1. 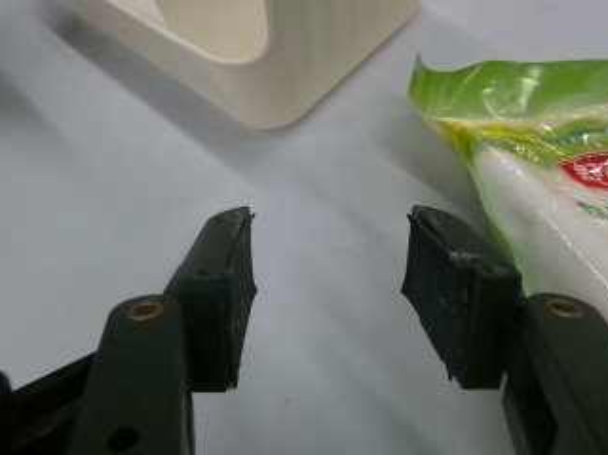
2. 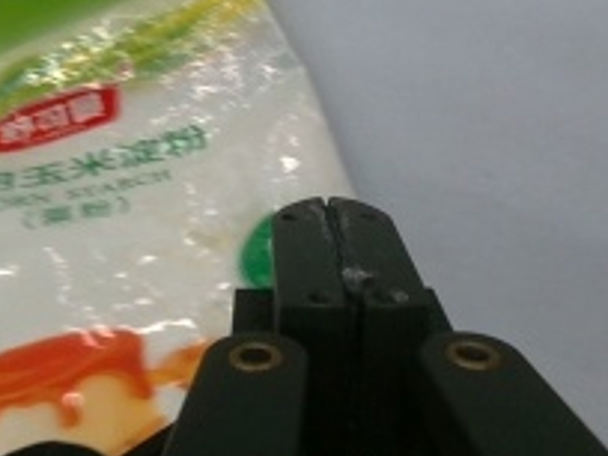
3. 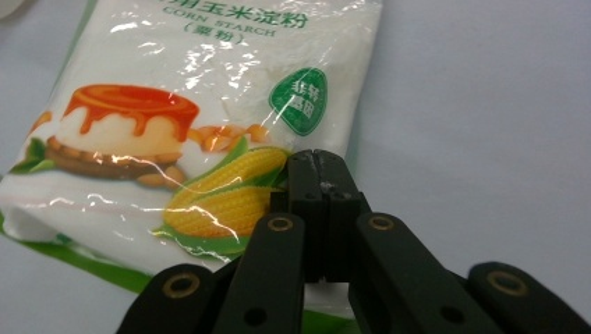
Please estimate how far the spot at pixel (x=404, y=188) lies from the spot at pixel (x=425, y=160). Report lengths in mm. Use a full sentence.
Going straight from the spot at pixel (x=404, y=188) to the spot at pixel (x=425, y=160) covers 15 mm.
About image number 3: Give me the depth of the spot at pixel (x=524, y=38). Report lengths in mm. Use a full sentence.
The distance between the lens and the spot at pixel (x=524, y=38) is 130 mm.
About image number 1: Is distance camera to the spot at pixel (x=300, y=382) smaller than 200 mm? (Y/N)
Y.
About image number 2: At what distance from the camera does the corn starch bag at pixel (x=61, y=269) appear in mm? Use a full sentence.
The camera sees the corn starch bag at pixel (x=61, y=269) at a depth of 148 mm.
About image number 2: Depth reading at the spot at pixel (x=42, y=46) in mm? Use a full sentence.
Looking through the camera, the spot at pixel (x=42, y=46) is about 194 mm away.
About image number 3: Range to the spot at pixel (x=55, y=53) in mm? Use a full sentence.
Looking through the camera, the spot at pixel (x=55, y=53) is about 171 mm away.
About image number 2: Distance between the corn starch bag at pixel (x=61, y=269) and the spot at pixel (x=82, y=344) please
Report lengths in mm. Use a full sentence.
Between the corn starch bag at pixel (x=61, y=269) and the spot at pixel (x=82, y=344), the distance is 20 mm.
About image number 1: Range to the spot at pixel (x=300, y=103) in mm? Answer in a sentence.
The distance from the camera to the spot at pixel (x=300, y=103) comes out to 188 mm.
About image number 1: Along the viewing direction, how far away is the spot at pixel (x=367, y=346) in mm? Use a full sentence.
The spot at pixel (x=367, y=346) is at a depth of 145 mm.
